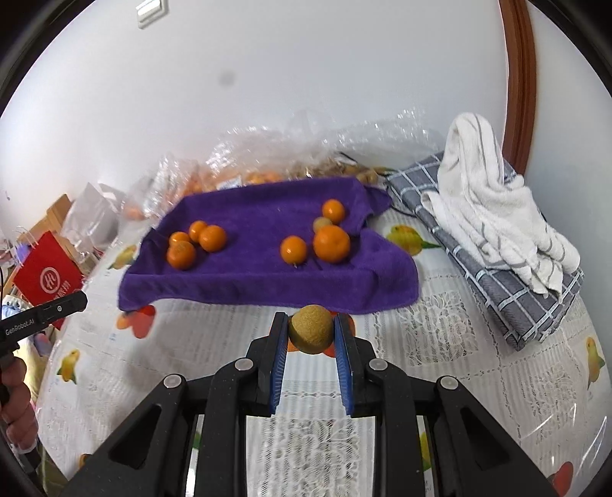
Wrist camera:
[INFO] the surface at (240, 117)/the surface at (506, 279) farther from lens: The surface at (240, 117)
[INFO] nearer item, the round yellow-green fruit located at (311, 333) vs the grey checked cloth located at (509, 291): The round yellow-green fruit
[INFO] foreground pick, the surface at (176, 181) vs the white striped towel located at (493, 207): The white striped towel located at (493, 207)
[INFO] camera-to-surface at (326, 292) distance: 0.226 meters
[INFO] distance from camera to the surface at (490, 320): 0.191 meters
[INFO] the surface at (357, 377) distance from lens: 0.070 meters
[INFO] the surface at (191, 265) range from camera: 0.301 meters
